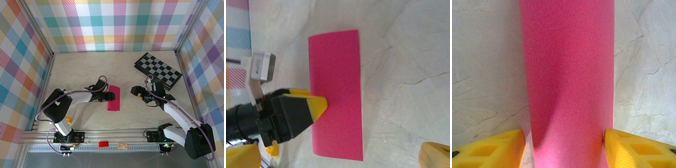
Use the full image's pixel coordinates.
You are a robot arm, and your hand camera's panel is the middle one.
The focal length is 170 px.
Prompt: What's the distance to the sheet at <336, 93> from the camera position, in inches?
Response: 10.2 inches

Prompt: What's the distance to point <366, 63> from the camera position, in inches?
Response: 9.1 inches

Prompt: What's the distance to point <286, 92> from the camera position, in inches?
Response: 11.4 inches

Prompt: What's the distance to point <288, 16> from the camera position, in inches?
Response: 16.1 inches

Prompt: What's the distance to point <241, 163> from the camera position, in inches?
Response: 3.0 inches

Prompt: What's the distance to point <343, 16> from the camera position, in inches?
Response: 10.3 inches

